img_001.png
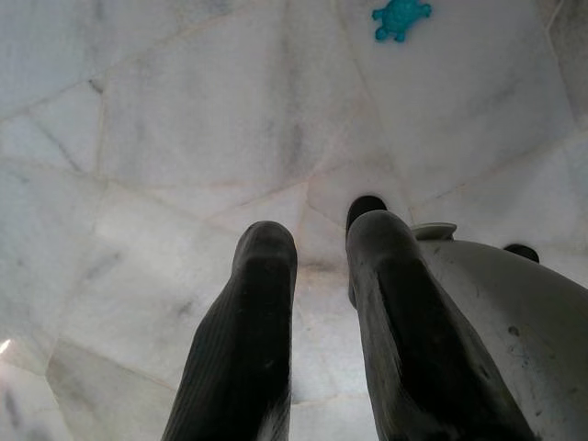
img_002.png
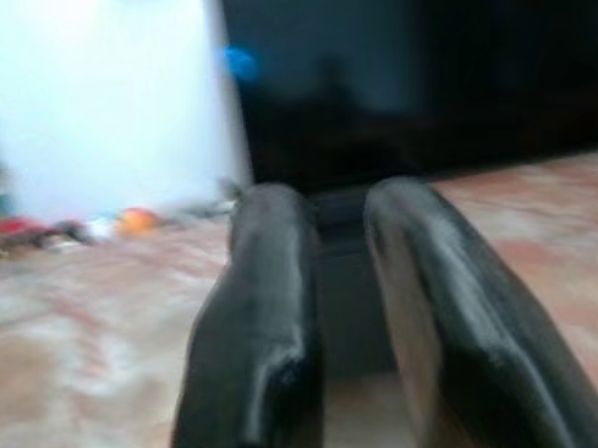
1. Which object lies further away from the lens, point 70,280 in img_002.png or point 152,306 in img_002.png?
point 70,280 in img_002.png
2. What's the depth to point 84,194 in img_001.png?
~69.1 cm
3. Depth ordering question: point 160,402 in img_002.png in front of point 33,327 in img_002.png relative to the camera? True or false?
true
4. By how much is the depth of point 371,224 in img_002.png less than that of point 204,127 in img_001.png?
55.8 cm
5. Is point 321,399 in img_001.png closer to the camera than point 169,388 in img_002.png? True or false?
false
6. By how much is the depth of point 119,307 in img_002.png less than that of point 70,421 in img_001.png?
15.6 cm
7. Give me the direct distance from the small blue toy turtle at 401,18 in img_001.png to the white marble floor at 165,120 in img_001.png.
~42.0 cm
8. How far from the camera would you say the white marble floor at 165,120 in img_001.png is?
~65.6 cm
